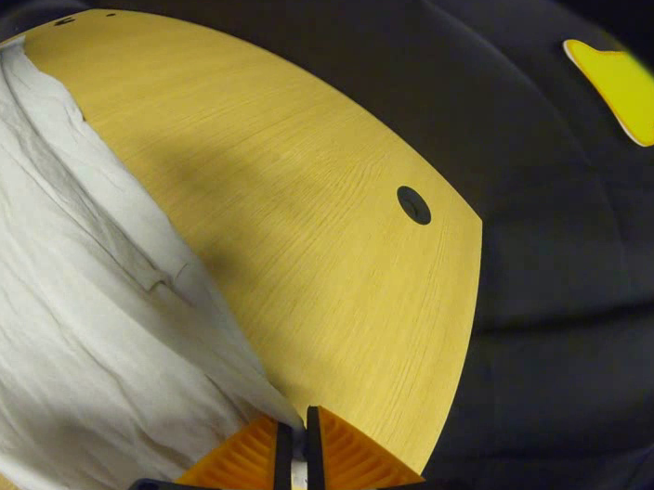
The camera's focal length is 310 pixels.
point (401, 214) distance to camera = 316 mm.
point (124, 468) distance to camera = 77 mm.
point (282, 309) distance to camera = 180 mm.
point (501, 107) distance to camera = 334 mm.
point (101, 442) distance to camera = 79 mm.
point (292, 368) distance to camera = 164 mm.
